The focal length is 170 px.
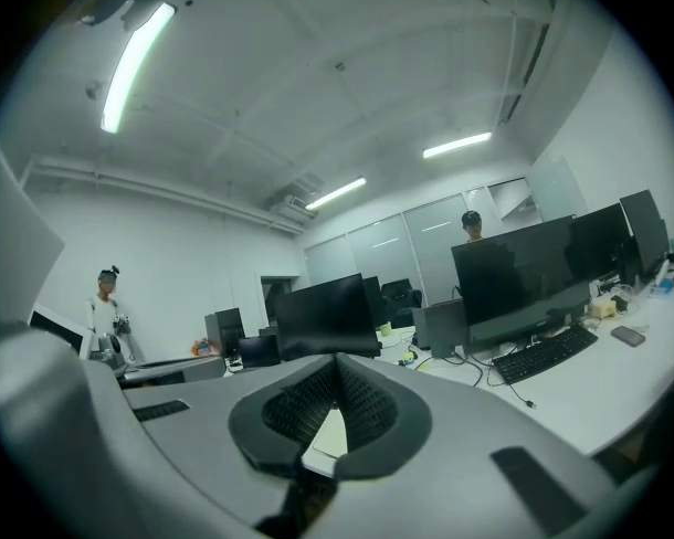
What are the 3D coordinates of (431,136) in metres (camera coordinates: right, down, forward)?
(1.980, -2.785, 2.707)

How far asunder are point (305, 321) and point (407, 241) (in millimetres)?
2911

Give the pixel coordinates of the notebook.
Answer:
(329, 434)

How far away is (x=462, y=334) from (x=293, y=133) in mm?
3269

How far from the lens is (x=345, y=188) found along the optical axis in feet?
9.45

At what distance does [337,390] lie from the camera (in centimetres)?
9.6

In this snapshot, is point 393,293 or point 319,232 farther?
point 319,232

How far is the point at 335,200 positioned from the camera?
156.91 inches

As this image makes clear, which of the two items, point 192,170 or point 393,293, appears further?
point 192,170

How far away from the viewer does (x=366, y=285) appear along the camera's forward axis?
4.174 ft

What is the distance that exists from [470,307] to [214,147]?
3400 mm

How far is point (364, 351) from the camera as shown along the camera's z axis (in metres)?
0.71

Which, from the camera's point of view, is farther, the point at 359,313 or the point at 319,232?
the point at 319,232

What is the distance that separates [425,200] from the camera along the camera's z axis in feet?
10.01

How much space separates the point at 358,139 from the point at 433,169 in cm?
170.4

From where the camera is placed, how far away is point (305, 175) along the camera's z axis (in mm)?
3276

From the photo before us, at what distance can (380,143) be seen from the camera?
9.332 ft

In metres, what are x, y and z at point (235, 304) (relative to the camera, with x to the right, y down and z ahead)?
(-1.777, 0.611, 2.650)
